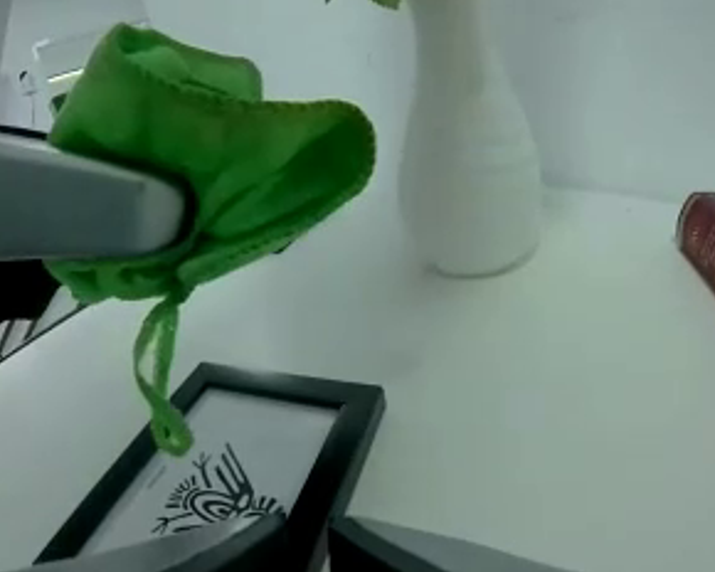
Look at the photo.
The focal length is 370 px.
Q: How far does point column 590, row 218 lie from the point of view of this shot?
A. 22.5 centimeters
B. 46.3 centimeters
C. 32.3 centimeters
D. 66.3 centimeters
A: C
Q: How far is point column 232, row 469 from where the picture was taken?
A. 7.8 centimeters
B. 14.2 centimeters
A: B
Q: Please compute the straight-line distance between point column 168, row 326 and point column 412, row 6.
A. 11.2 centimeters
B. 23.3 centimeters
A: B
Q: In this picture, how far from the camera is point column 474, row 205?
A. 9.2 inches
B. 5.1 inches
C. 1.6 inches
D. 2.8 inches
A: A
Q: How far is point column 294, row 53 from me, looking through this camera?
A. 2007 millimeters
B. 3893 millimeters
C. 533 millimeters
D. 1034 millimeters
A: C
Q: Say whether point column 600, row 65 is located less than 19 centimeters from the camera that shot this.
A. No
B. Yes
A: A
